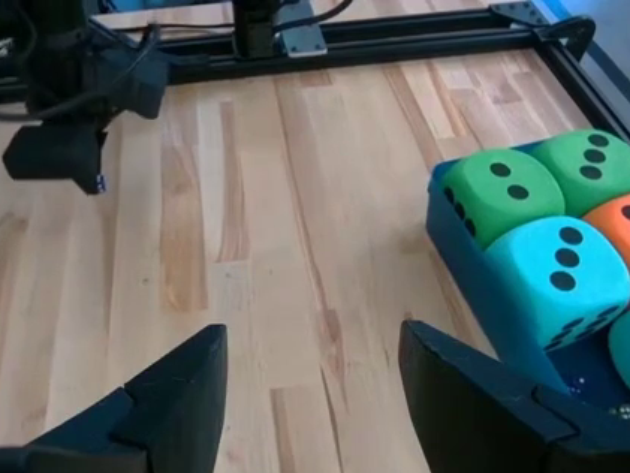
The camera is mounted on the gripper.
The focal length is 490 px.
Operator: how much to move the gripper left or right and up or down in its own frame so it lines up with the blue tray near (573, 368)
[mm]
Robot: Right by 222 mm, down by 154 mm.
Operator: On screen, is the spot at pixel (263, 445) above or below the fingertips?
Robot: Below.
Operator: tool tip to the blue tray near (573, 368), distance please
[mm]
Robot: Approx. 357 mm.
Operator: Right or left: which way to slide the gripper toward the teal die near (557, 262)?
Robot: Right.
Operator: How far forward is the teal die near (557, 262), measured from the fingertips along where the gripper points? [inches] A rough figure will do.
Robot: Approx. 9 in.
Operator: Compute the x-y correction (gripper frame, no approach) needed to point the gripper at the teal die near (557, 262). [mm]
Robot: Right by 191 mm, down by 65 mm.
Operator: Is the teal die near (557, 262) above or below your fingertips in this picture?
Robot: Above.
